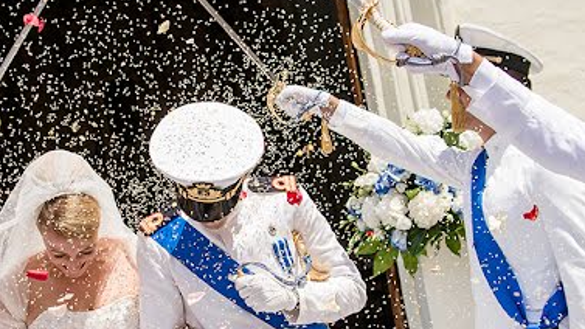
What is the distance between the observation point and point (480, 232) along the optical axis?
4.94m

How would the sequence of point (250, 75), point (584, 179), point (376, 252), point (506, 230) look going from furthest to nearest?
point (250, 75) > point (376, 252) > point (506, 230) > point (584, 179)

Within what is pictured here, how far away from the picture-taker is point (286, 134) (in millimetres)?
7366

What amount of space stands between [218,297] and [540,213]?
124 centimetres

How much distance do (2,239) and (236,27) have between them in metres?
3.06

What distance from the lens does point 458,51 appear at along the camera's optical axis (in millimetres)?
3885

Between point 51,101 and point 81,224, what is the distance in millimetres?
3398

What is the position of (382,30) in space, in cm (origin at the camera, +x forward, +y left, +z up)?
(424, -29, 44)

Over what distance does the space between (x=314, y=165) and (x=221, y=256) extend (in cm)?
274

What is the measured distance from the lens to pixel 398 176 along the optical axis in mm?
6106

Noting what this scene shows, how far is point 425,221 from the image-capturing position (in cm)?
601

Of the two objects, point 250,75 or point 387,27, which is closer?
point 387,27

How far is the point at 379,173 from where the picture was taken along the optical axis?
6205mm

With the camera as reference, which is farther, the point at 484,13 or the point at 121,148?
the point at 121,148

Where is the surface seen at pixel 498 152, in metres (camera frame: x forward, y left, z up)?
(5.00, -0.78, 0.05)

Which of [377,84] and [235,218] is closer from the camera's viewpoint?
[235,218]

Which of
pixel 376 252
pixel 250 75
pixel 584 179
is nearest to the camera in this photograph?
pixel 584 179

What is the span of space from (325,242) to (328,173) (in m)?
2.52

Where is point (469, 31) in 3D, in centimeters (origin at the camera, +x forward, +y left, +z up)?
(501, -68, 51)

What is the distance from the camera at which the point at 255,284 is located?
481 centimetres

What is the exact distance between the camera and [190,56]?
8.24 metres

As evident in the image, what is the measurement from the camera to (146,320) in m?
4.94

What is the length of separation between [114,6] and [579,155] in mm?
5124
